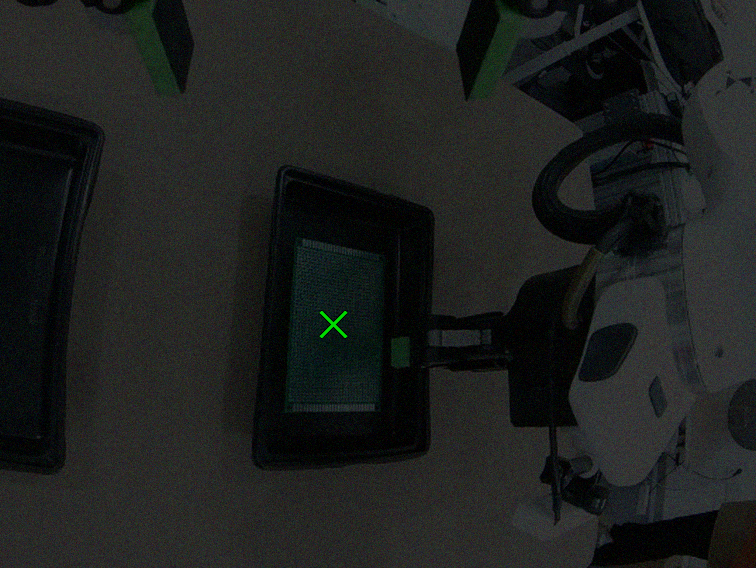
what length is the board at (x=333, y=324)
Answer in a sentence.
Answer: I'd guess 12.0 cm.
